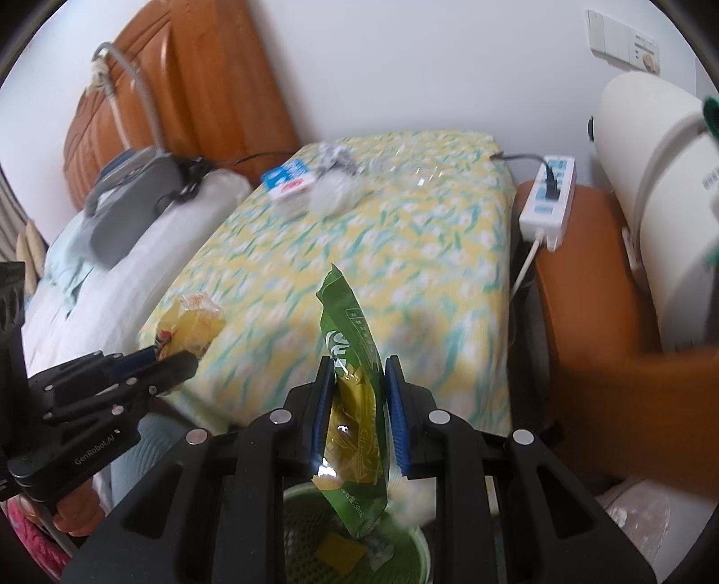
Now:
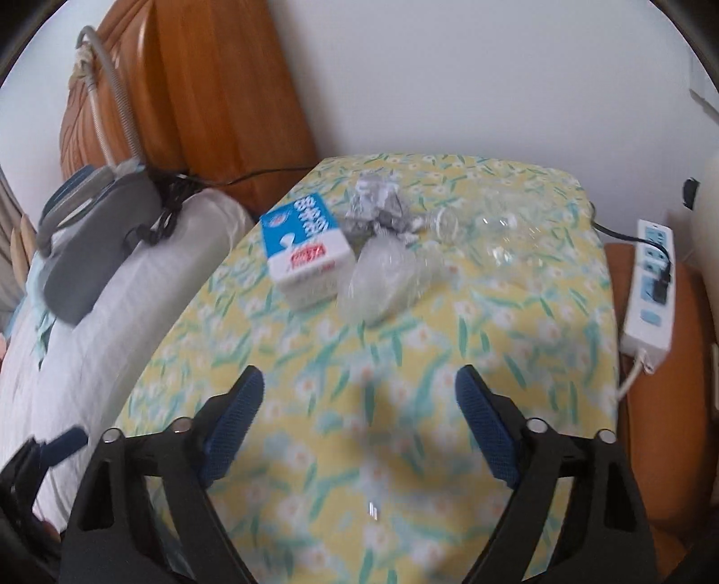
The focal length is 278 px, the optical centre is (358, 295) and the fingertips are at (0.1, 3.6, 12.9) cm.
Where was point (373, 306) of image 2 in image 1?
[328, 206]
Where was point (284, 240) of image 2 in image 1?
[278, 181]
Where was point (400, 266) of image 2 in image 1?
[342, 181]
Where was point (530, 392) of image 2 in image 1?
[423, 237]
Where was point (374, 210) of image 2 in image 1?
[331, 160]
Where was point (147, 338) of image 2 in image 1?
[179, 262]
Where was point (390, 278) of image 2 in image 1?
[337, 189]
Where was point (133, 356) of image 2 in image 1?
[167, 274]
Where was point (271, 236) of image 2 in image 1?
[270, 182]
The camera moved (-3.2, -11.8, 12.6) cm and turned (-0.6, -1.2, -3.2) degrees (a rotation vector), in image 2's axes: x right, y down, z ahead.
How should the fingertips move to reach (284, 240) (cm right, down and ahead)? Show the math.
Match in image 1: (278, 181)
Lens distortion: too large to triangulate
Depth ≈ 22.1 cm
Right of the camera ≈ -6.2 cm
Down from the camera ≈ -4.5 cm
Offset = (right, down, depth) - fingertips = (-6.2, -4.5, 22.1) - (0.1, 3.6, 12.9) = (-6.3, -8.1, 9.2) cm
Would the fingertips close on that exact spot? no
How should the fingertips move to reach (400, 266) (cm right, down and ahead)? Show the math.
Match in image 1: (342, 181)
Lens distortion: too large to triangulate
Depth ≈ 17.8 cm
Right of the camera = (x - centre x) * depth / focal length = (400 - 358) * 17.8 / 278 = 2.7 cm
Down from the camera = (y - centre y) * depth / focal length = (266 - 295) * 17.8 / 278 = -1.9 cm
Offset = (right, down, depth) - fingertips = (2.7, -1.9, 17.8) - (0.1, 3.6, 12.9) = (2.6, -5.5, 4.9) cm
Would the fingertips close on that exact spot? no
